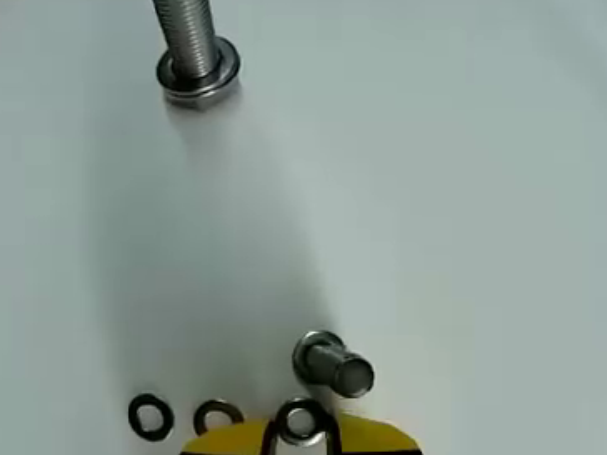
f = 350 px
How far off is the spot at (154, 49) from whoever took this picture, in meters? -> approx. 0.160 meters
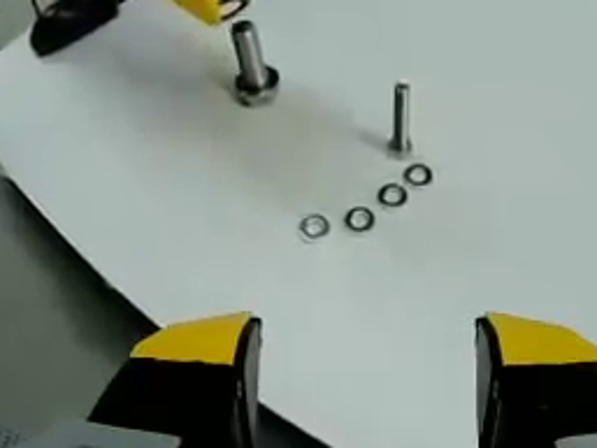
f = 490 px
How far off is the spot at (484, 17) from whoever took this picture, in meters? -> approx. 0.400 meters
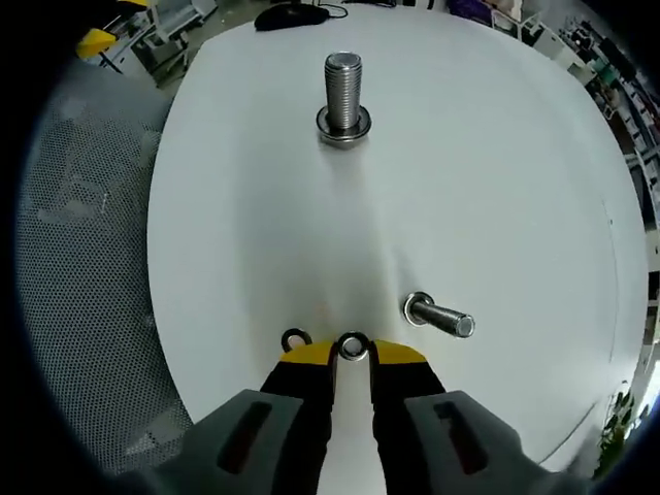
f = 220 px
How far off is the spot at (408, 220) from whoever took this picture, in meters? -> approx. 0.134 meters
